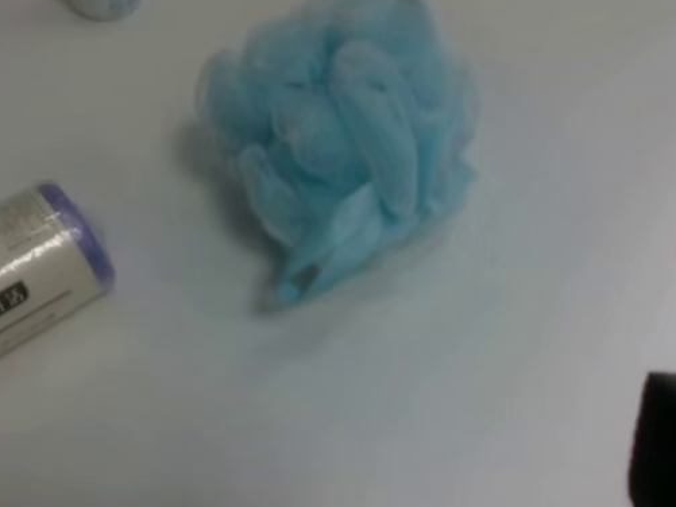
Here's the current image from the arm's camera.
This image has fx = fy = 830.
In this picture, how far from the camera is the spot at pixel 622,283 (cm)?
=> 42.4 centimeters.
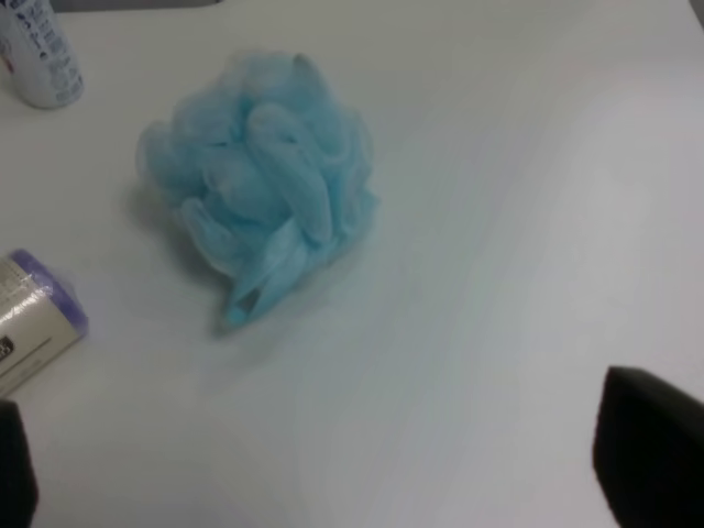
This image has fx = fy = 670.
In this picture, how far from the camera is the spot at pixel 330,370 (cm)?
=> 39.9 centimeters.
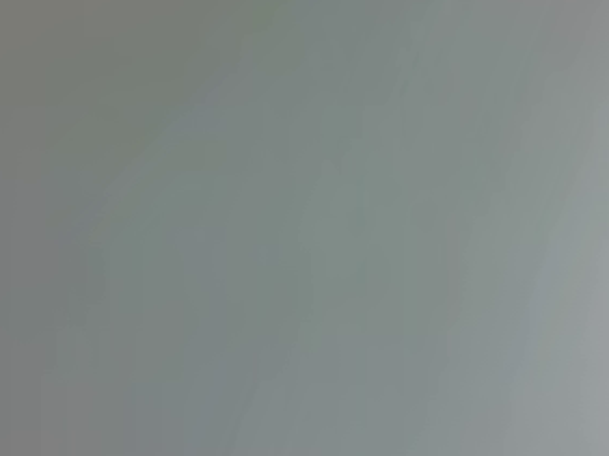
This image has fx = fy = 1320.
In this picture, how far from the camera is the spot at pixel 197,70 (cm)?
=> 47.5 centimeters.
